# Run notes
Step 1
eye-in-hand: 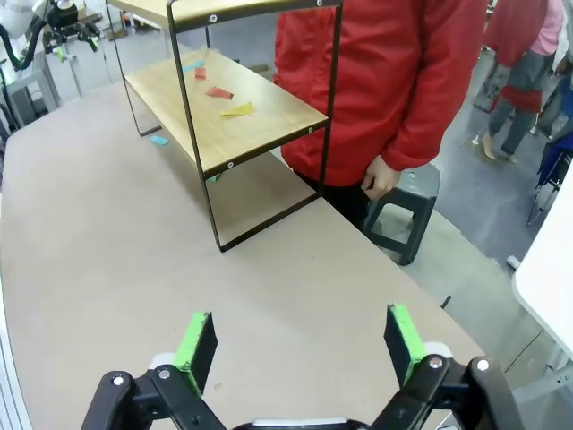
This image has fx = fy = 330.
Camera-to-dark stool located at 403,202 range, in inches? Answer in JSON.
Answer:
{"estimate_in": 50.7}
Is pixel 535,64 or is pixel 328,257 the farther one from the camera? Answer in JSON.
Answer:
{"estimate": "pixel 535,64"}
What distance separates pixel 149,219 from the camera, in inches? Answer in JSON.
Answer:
{"estimate_in": 22.2}
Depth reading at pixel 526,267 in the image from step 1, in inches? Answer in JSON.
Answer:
{"estimate_in": 19.6}
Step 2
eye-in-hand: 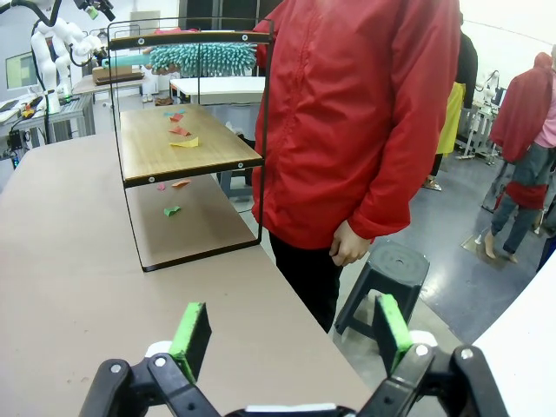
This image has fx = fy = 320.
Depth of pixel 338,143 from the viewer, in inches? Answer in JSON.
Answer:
{"estimate_in": 20.9}
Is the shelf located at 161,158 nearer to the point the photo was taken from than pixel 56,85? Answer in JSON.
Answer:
{"estimate": true}
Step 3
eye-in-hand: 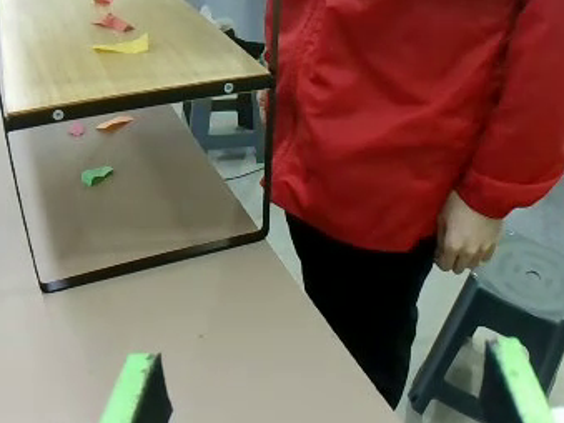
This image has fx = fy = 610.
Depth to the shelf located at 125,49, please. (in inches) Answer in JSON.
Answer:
{"estimate_in": 19.8}
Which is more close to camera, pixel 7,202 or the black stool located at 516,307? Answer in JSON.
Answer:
{"estimate": "pixel 7,202"}
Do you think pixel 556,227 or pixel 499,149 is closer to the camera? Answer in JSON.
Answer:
{"estimate": "pixel 499,149"}
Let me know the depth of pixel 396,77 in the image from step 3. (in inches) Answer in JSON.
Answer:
{"estimate_in": 20.8}
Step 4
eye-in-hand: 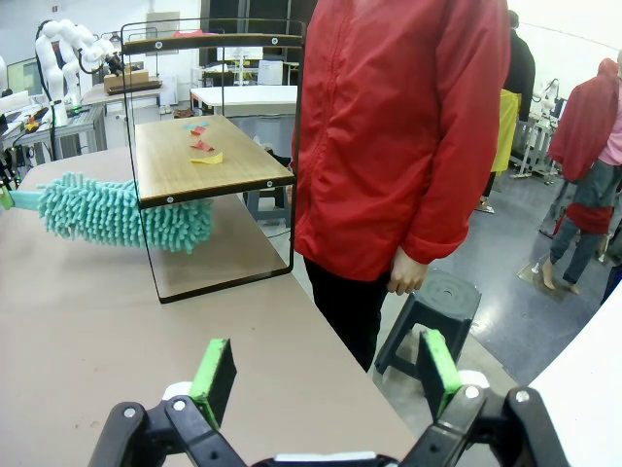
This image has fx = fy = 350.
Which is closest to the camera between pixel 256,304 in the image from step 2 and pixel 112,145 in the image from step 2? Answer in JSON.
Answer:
{"estimate": "pixel 256,304 in the image from step 2"}
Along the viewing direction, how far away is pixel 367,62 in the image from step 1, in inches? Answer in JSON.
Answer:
{"estimate_in": 20.2}
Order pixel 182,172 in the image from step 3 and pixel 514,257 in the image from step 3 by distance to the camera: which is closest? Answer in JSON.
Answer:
{"estimate": "pixel 182,172 in the image from step 3"}
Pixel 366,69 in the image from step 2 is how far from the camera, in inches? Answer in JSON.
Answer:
{"estimate_in": 18.4}
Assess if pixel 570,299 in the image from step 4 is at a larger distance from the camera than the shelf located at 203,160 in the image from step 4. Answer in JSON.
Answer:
{"estimate": true}
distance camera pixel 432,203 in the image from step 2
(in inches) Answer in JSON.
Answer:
{"estimate_in": 94.0}
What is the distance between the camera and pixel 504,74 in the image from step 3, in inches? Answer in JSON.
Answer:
{"estimate_in": 19.7}
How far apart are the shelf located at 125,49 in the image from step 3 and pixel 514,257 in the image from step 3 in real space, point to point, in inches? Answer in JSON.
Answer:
{"estimate_in": 40.7}
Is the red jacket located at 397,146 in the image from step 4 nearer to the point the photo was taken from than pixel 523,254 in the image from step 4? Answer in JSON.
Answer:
{"estimate": true}
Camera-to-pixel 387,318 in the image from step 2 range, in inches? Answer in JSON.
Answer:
{"estimate_in": 4.5}
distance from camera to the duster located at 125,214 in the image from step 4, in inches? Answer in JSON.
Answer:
{"estimate_in": 18.4}
